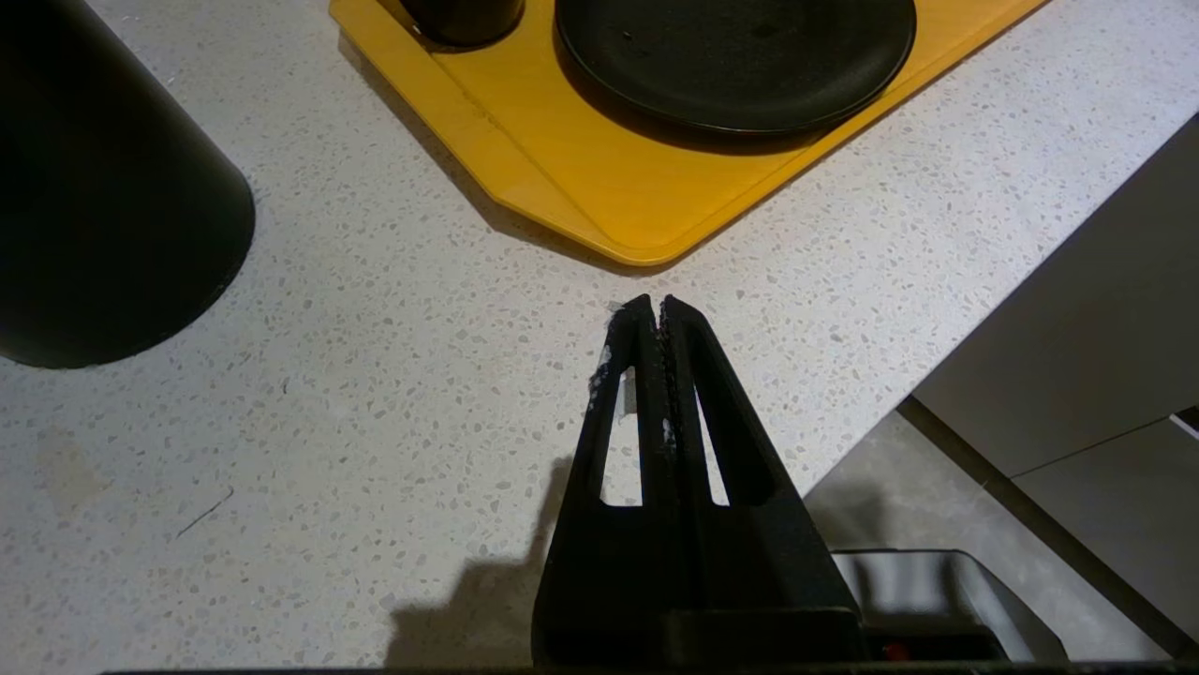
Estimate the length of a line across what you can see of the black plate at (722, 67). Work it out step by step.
Actual size: about 16.9 cm
Endpoints: (581, 67), (900, 67)
Size in the image = 900 - 581 = 319 px
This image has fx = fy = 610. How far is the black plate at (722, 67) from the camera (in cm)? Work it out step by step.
Depth = focal length * actual size / size in the image = 610 * 16.9 / 319 = 32.3 cm
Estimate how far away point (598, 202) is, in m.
0.303
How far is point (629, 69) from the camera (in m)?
0.330
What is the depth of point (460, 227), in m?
0.302
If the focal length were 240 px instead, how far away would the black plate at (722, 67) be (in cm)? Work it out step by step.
Depth = focal length * actual size / size in the image = 240 * 16.9 / 319 = 12.7 cm
